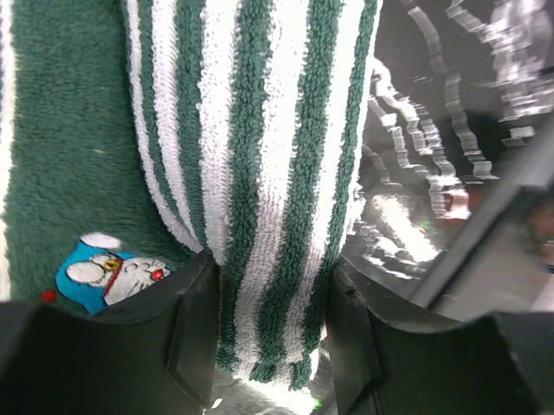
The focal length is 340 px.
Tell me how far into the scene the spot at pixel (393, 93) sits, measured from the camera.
Its depth is about 195 millimeters.
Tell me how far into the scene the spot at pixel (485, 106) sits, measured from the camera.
Its depth is about 230 millimeters.
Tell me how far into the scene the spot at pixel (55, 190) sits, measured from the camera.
Its depth is about 123 millimeters.
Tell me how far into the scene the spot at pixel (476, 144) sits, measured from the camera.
Its depth is about 234 millimeters.
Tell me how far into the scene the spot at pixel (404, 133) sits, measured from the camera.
Its depth is about 205 millimeters.
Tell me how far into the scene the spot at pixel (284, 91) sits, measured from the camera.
Its depth is about 88 millimeters.
